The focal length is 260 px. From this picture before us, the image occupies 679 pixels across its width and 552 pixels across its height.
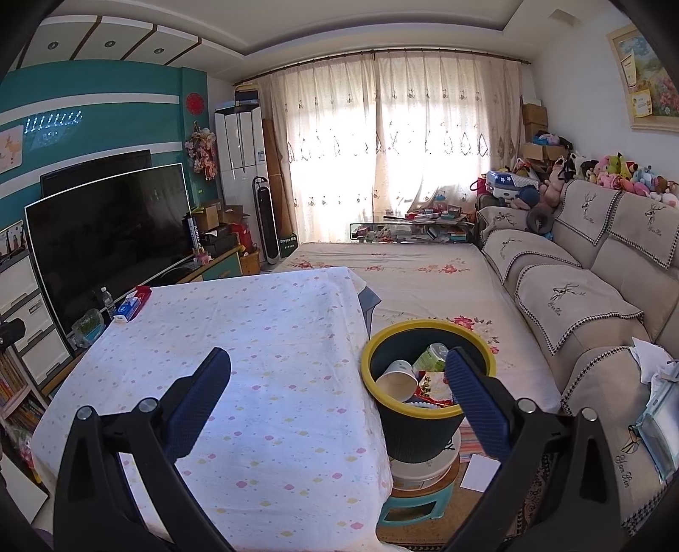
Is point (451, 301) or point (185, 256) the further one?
point (185, 256)

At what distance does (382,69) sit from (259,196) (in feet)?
6.347

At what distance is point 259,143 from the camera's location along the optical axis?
2.440m

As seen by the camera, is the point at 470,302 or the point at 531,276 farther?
the point at 470,302

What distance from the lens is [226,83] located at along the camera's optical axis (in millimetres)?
2376

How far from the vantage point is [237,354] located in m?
0.387

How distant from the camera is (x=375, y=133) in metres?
2.506

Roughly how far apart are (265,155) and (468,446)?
2.921 metres

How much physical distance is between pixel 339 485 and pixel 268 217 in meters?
2.603

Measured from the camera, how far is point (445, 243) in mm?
2387

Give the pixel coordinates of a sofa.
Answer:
[594,297]

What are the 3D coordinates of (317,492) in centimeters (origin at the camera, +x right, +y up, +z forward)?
(-1.9, -20.6, 18.6)

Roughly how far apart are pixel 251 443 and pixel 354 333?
284 millimetres

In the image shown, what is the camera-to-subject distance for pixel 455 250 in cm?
218.5

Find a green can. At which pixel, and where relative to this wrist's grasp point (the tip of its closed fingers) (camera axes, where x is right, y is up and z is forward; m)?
(430, 356), offset (0.179, -0.113, 0.330)

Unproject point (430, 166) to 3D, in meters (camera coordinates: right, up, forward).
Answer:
(1.004, 1.197, 2.500)

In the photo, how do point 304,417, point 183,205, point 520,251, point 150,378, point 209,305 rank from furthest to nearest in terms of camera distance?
1. point 183,205
2. point 520,251
3. point 209,305
4. point 150,378
5. point 304,417

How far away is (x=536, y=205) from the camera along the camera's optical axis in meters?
1.665

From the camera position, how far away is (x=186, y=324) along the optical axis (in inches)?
18.79

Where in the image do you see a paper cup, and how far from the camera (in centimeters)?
(397, 381), 42.6 centimeters
